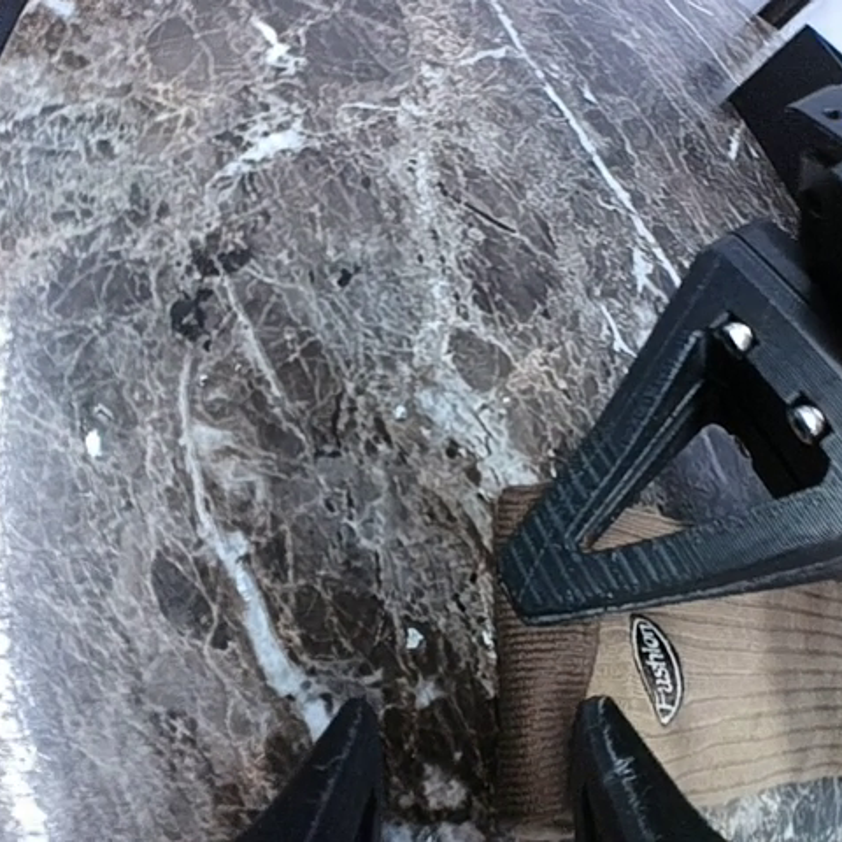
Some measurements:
[request] Which way should the oval badge at (x=655, y=656) be pushed to move it toward the middle of the photo, left or right?
Options: left | right
[reply] left
[request] In standard image pixel coordinates, would the check x(the oval badge at (x=655, y=656)) < x(the tan sock at (x=811, y=683)) pass?
Options: no | yes
[reply] yes
[request] From the camera's view, which side of the tan sock at (x=811, y=683), right or left, is farther from the gripper?
Options: right | left
[reply] right
